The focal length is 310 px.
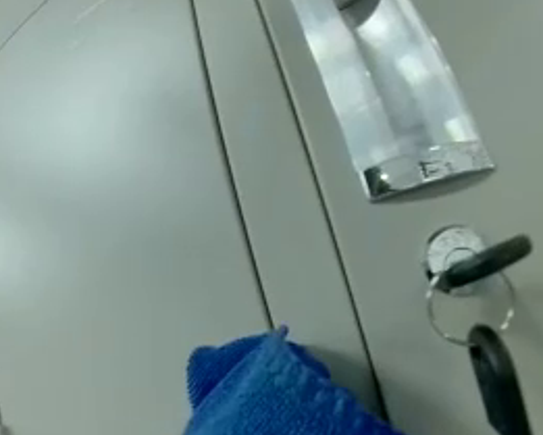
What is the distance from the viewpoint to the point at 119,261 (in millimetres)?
142

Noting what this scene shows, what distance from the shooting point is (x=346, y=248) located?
0.11 m

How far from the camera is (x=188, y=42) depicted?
0.16 meters

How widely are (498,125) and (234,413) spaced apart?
0.13 metres

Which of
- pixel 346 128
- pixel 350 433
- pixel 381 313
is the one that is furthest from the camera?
pixel 346 128

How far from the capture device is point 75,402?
13.7 centimetres

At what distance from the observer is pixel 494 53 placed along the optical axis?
107mm

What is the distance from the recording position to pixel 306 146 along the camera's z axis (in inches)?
4.83

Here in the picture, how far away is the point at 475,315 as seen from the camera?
0.09 m

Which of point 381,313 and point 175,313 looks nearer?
point 381,313

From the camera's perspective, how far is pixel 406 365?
9.0cm

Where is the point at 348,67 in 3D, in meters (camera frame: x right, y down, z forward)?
(0.029, -0.061, 0.125)

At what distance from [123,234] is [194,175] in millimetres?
44

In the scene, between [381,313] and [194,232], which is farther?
[194,232]

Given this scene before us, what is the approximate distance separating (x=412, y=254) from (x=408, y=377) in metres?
0.04

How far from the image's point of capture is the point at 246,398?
0.08 metres

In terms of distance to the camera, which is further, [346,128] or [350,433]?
[346,128]

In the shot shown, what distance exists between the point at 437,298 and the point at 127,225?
0.13m

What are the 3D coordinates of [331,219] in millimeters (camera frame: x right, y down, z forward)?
(21, 0, 113)

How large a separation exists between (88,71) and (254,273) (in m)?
0.17

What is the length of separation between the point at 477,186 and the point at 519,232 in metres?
0.02

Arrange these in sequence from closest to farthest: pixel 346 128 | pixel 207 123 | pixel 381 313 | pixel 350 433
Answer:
pixel 350 433, pixel 381 313, pixel 346 128, pixel 207 123

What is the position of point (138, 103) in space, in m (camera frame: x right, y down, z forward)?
(-0.066, -0.059, 0.159)
